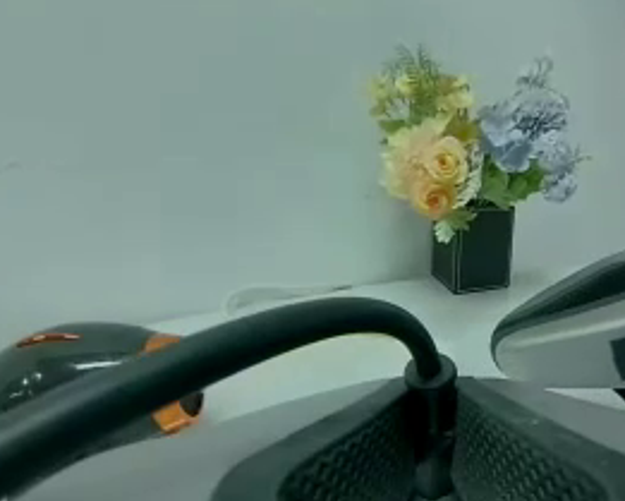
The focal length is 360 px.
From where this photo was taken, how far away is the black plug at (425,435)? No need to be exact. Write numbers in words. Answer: one hundred four millimetres
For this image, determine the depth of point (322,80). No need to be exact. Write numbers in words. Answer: four hundred fifty-seven millimetres
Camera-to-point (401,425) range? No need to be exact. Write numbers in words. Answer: one hundred one millimetres
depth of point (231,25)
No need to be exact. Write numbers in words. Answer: four hundred nine millimetres
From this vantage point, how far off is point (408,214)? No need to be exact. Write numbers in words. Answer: five hundred forty-five millimetres
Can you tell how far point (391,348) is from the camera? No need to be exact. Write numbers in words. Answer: three hundred sixty-five millimetres
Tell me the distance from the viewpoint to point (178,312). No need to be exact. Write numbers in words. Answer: four hundred seventy-nine millimetres
